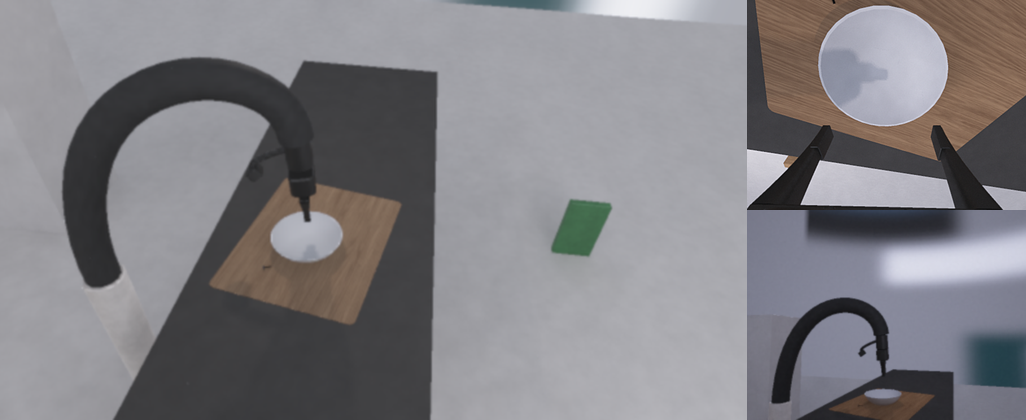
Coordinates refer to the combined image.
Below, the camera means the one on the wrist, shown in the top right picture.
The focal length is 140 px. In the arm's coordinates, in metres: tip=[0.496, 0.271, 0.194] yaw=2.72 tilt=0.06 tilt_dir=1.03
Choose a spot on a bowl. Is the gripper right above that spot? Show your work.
Bowl: at (882, 65)
Going straight down, the gripper lands at: (886, 72)
Error right in the image ~ -0.004 m
Error up in the image ~ 0.011 m
Image right, in the arm's axes = (cos(yaw), sin(yaw)) = (cos(2.72), sin(2.72)) = (-0.912, 0.409)
Image up, in the arm's axes = (-sin(yaw), cos(yaw)) = (-0.409, -0.912)
Move = error right * image right + error up * image up = -0.004 * (-0.912, 0.409) + 0.011 * (-0.409, -0.912) = (-0.001, -0.012) m
Goal = tip + move = (0.496, 0.271) + (-0.001, -0.012) = (0.495, 0.259) m
Length of the move = sqrt((-0.001)**2 + (-0.012)**2) = 0.012 m
Lined up (within 0.02 m)? 0.012 < 0.02, so yes
